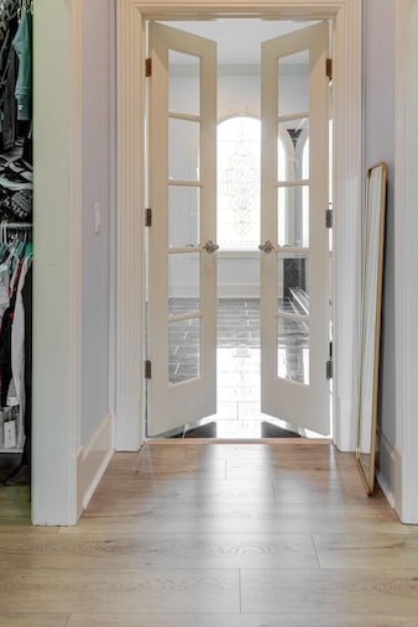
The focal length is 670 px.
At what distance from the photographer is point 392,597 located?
2.08m

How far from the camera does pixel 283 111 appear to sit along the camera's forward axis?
11.1 feet

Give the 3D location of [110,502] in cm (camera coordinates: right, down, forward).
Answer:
(-38, 72, 276)

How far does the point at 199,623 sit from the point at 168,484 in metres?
0.96

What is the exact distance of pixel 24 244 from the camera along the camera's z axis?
2728 mm

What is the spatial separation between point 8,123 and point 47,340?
0.87 metres

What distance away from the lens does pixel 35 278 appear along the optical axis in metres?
2.47

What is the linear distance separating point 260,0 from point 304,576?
7.79ft

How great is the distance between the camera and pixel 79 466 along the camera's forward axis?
2618 millimetres

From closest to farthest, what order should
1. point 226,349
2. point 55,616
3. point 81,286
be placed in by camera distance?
point 55,616
point 81,286
point 226,349

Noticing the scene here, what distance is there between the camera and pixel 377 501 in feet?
8.98

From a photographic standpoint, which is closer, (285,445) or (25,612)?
(25,612)

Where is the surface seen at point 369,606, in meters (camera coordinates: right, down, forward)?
(0.46, 0.82, 2.04)

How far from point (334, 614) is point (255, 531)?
0.53 metres

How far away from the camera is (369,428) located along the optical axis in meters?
2.85

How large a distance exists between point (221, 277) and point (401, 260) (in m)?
6.07

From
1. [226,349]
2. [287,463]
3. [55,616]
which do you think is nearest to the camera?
[55,616]

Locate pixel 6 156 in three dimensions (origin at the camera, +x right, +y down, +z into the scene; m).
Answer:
(-0.81, -0.63, 2.65)

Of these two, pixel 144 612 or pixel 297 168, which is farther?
pixel 297 168

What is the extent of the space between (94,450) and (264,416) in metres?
1.19

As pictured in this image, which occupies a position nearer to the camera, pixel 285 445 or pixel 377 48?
pixel 377 48

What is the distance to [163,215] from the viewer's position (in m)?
3.36

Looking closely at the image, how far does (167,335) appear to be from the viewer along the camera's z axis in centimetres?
346
